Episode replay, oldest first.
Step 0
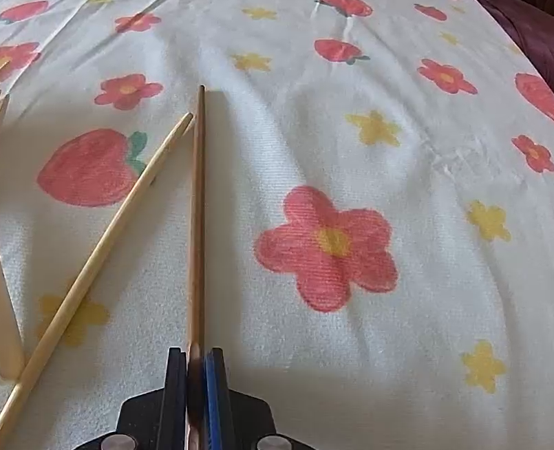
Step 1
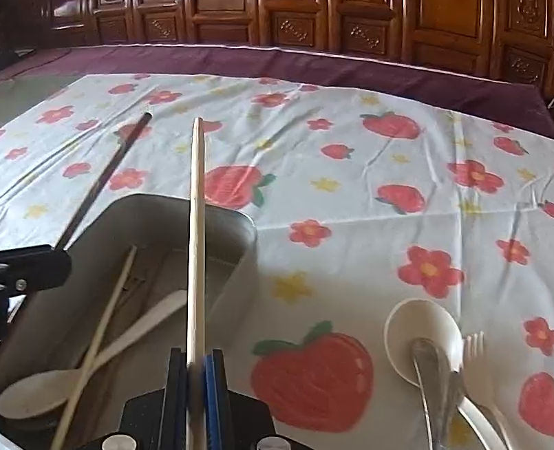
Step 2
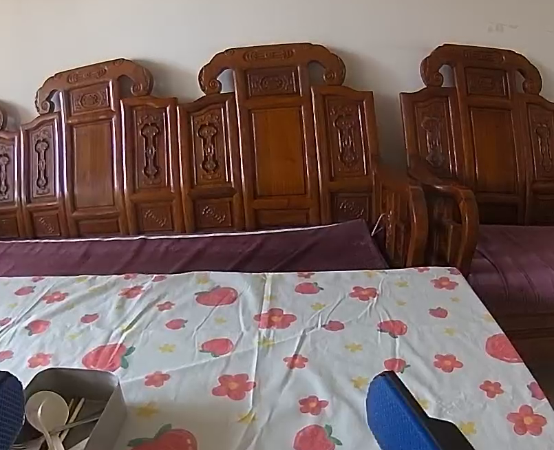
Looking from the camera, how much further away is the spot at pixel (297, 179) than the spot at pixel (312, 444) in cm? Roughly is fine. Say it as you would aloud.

One hundred four centimetres

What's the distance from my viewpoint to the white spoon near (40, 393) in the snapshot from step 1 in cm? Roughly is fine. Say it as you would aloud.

Twenty-two centimetres

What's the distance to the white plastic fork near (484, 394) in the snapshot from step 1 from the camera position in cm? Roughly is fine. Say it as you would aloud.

Twenty-four centimetres

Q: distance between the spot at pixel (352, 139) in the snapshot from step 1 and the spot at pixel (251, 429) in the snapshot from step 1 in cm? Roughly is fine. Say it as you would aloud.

Forty-five centimetres

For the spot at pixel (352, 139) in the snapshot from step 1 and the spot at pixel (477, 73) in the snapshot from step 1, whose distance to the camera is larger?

The spot at pixel (477, 73) in the snapshot from step 1

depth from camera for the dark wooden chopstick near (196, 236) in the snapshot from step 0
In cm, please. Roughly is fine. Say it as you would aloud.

Fifteen centimetres

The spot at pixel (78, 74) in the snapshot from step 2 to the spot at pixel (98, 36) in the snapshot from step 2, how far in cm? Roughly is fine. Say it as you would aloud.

Eighteen centimetres

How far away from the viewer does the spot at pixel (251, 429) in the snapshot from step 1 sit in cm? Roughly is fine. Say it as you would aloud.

Nine centimetres

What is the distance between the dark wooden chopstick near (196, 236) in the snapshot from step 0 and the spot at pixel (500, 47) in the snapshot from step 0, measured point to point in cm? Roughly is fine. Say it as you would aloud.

Thirty-six centimetres

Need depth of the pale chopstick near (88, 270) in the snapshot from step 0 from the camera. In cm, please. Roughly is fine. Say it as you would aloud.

Fourteen centimetres

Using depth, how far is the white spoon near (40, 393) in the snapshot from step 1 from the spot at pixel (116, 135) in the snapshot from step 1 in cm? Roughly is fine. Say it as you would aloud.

Thirty-nine centimetres

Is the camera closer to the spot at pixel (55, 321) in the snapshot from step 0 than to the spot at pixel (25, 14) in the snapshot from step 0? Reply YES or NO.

YES

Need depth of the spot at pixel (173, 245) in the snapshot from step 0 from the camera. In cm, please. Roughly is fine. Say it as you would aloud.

Fifteen centimetres

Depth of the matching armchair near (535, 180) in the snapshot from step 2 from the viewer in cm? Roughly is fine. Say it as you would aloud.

One hundred thirty-nine centimetres

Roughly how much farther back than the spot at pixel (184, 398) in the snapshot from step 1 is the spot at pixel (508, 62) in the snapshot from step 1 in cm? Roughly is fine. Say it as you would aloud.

Ninety-two centimetres

